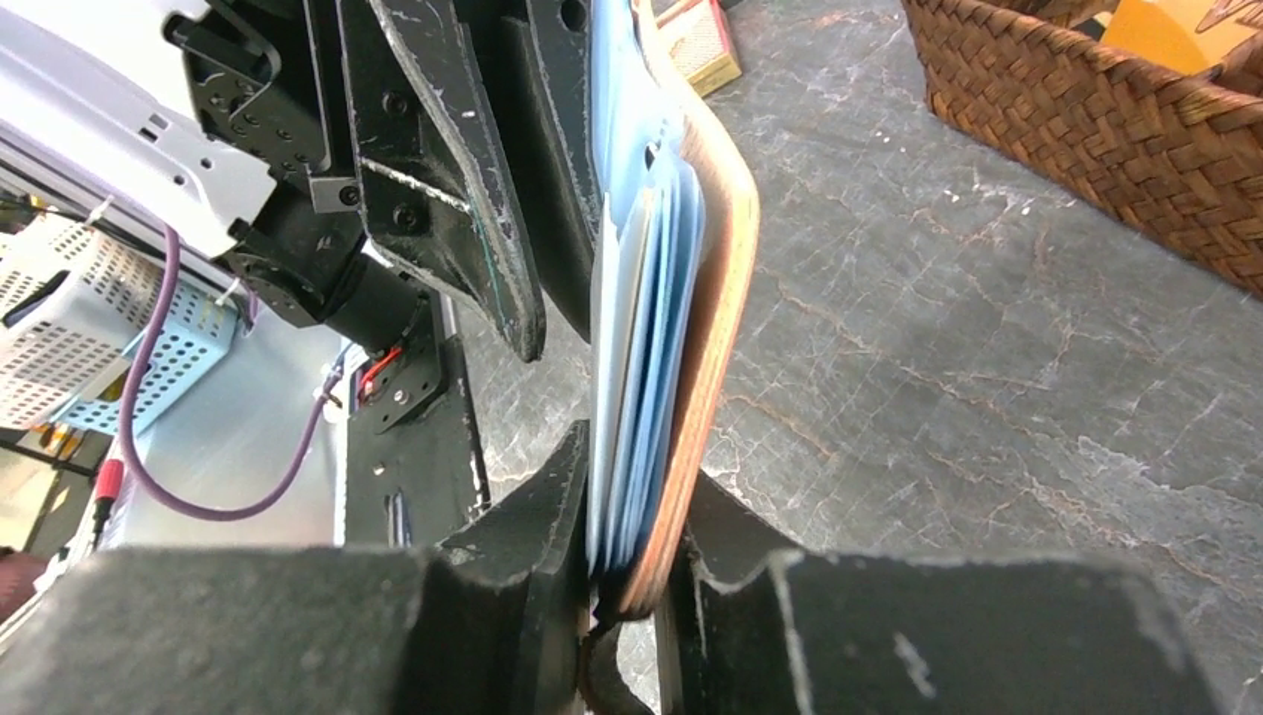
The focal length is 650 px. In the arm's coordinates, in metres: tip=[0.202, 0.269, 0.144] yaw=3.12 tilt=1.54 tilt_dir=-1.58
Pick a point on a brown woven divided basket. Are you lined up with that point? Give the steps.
Brown woven divided basket: pixel (1143, 134)
Where the gripper would land if it went straight down: (819, 589)
Gap right in the image ≈ 0.146 m
Gap up in the image ≈ 0.102 m
Image right, in the arm's axes = (cos(yaw), sin(yaw)) = (cos(3.12), sin(3.12)) = (-1.000, 0.022)
Image up, in the arm's axes = (-sin(yaw), cos(yaw)) = (-0.022, -1.000)
Move = gap right × image right + gap up × image up = 0.146 × (-1.000, 0.022) + 0.102 × (-0.022, -1.000) = (-0.148, -0.099) m
Target = tip + move = (0.202, 0.269) + (-0.148, -0.099) = (0.054, 0.170) m
Length of the move = √((-0.148)² + (-0.099)²) = 0.178 m
Lined up (within 0.02 m)? 0.178 ≥ 0.02, so no
